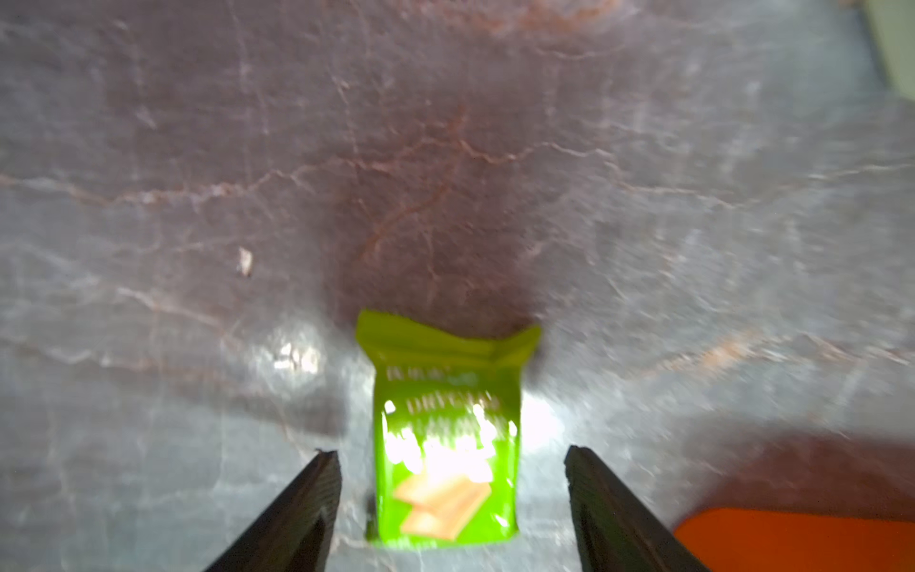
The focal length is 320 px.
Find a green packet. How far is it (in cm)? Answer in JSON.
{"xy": [446, 410], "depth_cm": 8.9}
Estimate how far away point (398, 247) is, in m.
0.089
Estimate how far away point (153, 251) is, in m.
0.082
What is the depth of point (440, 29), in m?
0.075
